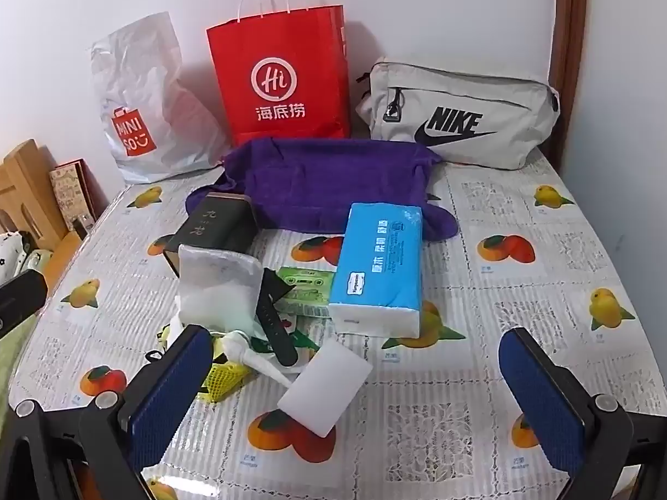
Q: Does the blue tissue pack measure less than 10 cm in width? True or false?
A: True
Q: Look at the blue tissue pack. Is the purple towel at (x=302, y=184) closer to the camera than that, or farther?
A: farther
Q: Which is it for the purple towel at (x=302, y=184) to reach the white sponge block at (x=326, y=387): farther from the camera, or closer to it?
A: closer
Q: Which is it for the purple towel at (x=302, y=184) to reach the green packet: farther from the camera, or closer to it?
A: closer
Q: Where is the green packet vertically in the frame compared to the white sponge block at (x=326, y=387), up or down?
A: up
